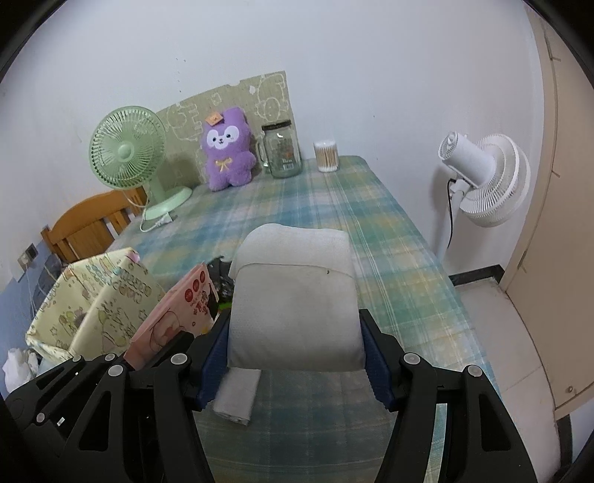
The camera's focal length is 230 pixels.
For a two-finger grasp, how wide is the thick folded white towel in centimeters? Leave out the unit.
6.3
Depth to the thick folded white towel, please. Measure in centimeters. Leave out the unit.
11.3
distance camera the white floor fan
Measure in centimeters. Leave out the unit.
42.3
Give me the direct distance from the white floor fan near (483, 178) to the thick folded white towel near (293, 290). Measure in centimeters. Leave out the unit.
62.3
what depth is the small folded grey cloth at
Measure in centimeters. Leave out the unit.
16.2
